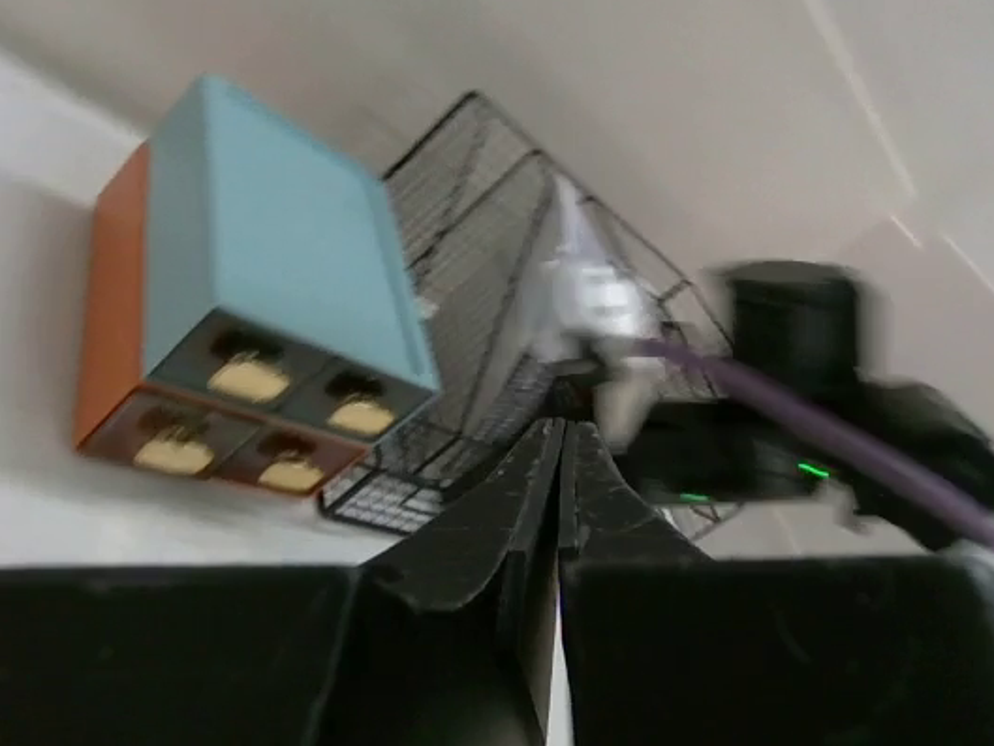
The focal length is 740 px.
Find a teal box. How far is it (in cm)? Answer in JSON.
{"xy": [279, 297], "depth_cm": 41.9}
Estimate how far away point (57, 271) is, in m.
0.49
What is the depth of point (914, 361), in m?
0.98
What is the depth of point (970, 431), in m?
0.33
